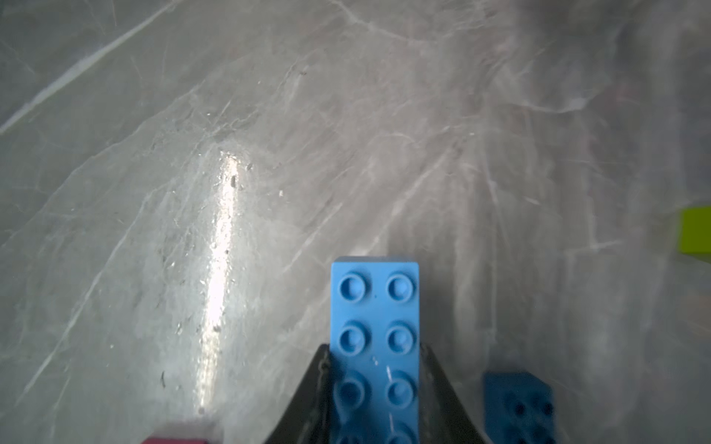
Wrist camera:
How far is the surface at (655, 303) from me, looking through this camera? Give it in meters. 0.173 meters
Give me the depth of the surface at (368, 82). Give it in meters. 0.173 meters
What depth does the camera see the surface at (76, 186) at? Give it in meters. 0.145 meters
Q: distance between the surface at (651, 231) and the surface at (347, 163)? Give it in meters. 0.224 meters
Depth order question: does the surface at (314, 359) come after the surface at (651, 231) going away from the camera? No
